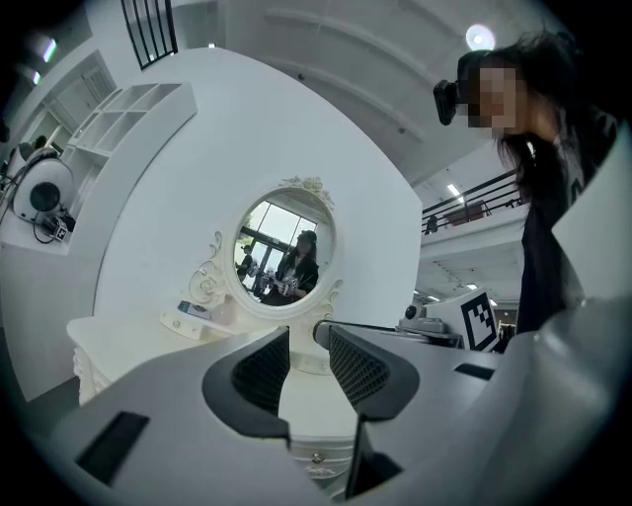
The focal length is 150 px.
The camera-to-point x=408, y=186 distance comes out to 1.069 m.
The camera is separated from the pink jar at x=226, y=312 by 0.492 m.
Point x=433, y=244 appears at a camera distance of 2.600 m.
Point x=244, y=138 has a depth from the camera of 0.691 m.
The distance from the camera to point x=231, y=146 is 0.664 m.
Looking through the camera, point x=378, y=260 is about 0.813 m away.
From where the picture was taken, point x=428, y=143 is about 3.117 m away.
